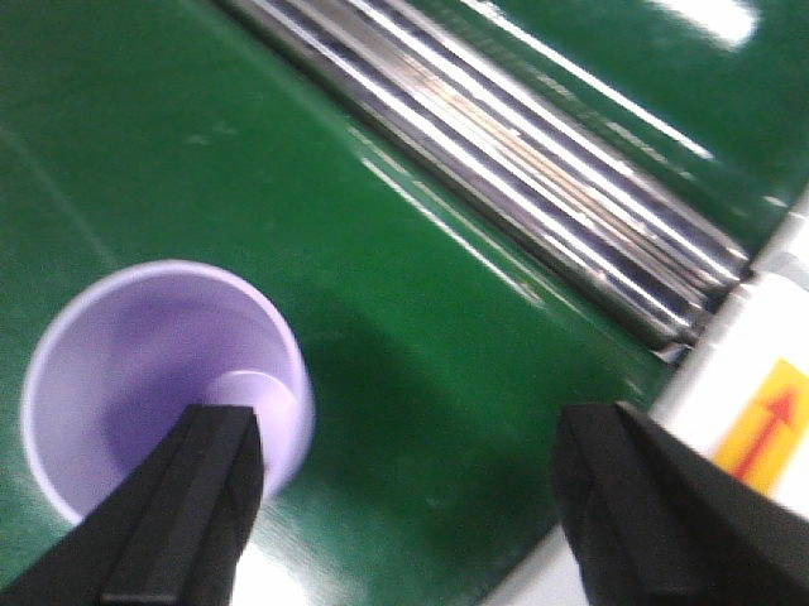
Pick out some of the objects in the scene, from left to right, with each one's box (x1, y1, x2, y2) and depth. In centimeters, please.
purple cup: [21, 260, 313, 523], 21.3 cm
metal rail: [222, 0, 747, 348], 31.4 cm

